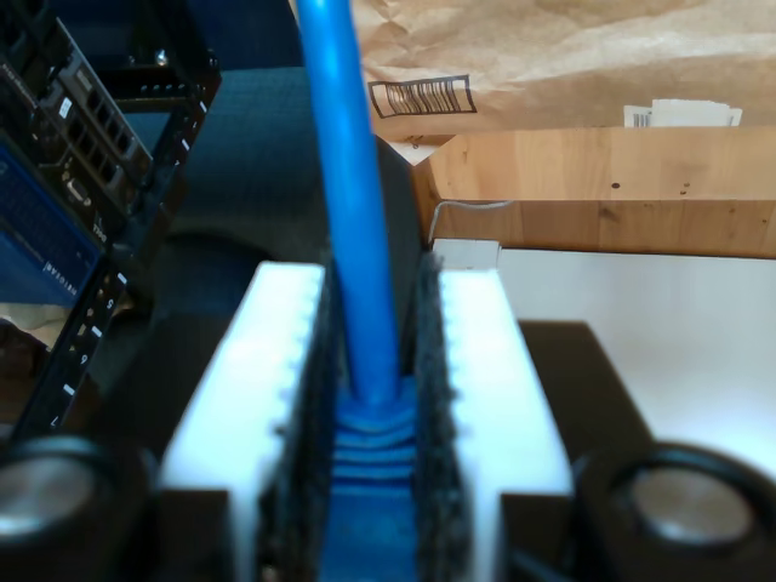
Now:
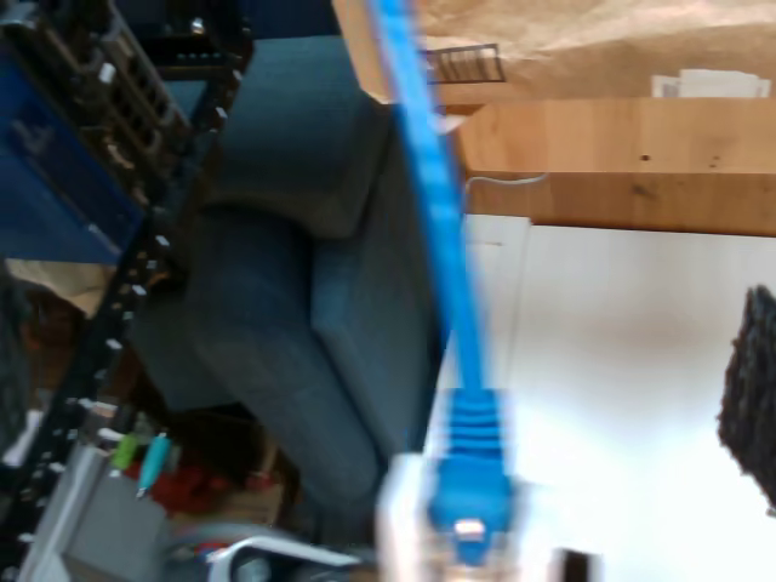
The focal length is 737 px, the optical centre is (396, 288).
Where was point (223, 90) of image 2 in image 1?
[188, 121]
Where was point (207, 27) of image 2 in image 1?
[171, 59]
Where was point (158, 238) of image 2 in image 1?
[117, 275]
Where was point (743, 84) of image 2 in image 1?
[716, 113]
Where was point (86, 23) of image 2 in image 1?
[44, 58]
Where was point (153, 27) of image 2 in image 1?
[116, 59]
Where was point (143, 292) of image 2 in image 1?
[104, 334]
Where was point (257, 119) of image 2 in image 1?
[224, 148]
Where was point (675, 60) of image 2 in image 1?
[647, 90]
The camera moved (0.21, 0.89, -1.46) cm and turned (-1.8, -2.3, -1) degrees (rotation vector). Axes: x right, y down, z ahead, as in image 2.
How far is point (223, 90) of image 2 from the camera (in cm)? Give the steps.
Same point in image 1: (188, 121)
Lens distortion: small
With the camera's turn undone = (188, 121) rotated by (1.8, 2.3, 1) degrees = (221, 95)
Disparity in y = 95 - 90 = 5 px, too small to triangulate
Estimated depth ≈ 63.1 cm
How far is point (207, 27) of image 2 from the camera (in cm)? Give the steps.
Same point in image 1: (171, 59)
Lens distortion: small
With the camera's turn undone = (171, 59) rotated by (1.8, 2.3, 1) degrees = (205, 32)
Disparity in y = 32 - 27 = 5 px, too small to triangulate
Estimated depth ≈ 61.6 cm
